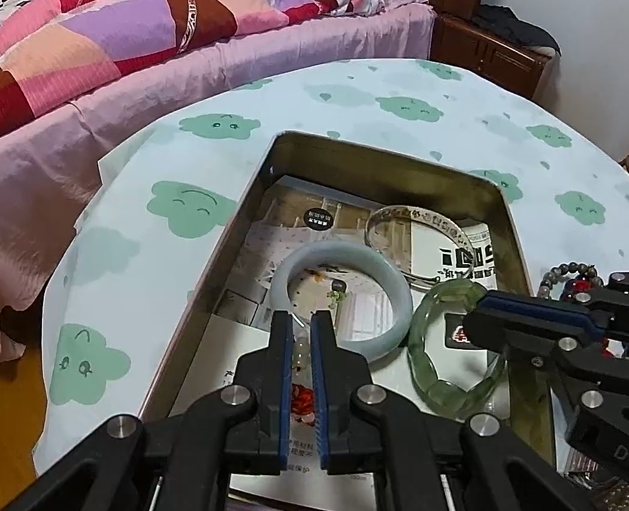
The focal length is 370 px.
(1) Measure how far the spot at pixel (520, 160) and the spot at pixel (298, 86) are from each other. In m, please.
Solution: 0.235
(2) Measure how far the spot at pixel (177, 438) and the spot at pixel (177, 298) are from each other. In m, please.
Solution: 0.121
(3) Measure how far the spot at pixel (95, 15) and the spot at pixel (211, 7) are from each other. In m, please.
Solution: 0.303
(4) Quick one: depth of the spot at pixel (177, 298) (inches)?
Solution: 7.1
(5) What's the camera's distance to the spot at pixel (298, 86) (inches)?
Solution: 13.4
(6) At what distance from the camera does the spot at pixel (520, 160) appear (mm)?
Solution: 314
